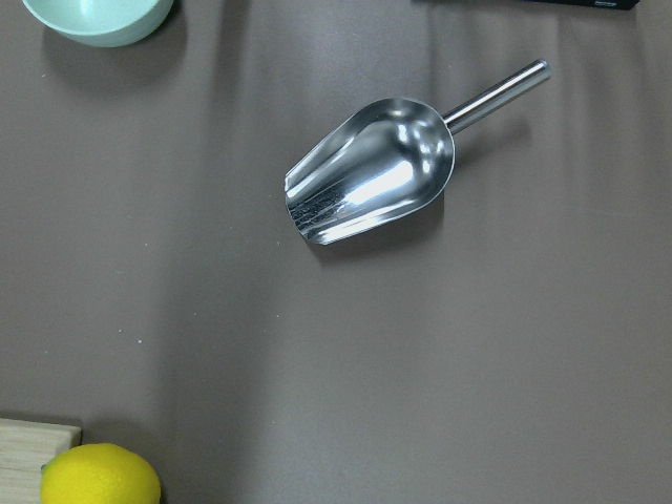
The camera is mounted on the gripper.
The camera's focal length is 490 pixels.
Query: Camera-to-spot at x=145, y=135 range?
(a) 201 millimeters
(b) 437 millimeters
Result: b
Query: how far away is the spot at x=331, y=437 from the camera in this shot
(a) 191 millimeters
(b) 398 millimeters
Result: b
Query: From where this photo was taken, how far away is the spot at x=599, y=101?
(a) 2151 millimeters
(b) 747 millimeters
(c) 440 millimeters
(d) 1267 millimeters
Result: c
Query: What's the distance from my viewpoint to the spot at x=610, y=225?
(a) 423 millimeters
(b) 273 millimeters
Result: a
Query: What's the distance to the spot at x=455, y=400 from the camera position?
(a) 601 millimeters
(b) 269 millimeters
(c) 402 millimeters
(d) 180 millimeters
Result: c
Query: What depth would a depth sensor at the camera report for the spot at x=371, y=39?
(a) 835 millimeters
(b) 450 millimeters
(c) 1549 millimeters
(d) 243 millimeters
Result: b
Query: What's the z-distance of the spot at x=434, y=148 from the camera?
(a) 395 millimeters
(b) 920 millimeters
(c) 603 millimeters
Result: a
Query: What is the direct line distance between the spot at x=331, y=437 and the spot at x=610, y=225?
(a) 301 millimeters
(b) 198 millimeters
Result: a
